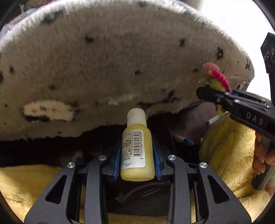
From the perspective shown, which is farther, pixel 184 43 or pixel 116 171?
pixel 184 43

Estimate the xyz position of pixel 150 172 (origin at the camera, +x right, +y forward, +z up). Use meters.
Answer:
(0.010, 0.075, -0.049)

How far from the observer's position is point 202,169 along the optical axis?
0.056m

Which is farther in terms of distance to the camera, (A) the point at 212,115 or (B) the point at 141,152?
(A) the point at 212,115

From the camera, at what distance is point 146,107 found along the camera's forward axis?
7.77 inches

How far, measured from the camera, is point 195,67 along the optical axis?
0.439ft

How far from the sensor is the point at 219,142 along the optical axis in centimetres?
22.0

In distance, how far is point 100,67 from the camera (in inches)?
3.63

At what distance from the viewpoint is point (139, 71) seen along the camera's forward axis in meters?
0.114

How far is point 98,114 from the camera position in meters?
0.159

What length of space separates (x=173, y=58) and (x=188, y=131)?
548 mm

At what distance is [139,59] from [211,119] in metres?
0.752

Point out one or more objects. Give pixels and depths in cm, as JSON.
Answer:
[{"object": "yellow bottle", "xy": [136, 152], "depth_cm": 8.3}]

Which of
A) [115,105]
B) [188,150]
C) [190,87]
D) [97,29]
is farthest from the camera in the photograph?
[188,150]

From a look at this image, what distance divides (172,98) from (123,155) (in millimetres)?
149

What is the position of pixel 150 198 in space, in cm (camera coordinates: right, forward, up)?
(3.3, 20.5, -22.9)

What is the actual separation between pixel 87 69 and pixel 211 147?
0.352 m

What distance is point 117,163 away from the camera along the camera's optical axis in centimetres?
7.6
